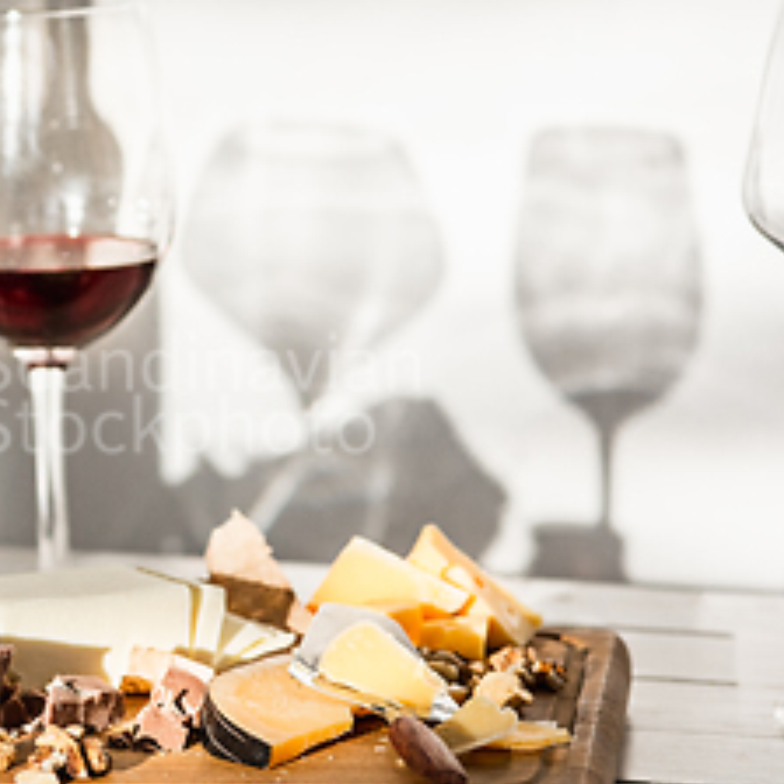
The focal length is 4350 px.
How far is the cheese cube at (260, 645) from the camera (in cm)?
136.2
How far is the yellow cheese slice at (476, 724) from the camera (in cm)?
129.3
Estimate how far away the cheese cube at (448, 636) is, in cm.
137.2
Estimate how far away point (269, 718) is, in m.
1.30
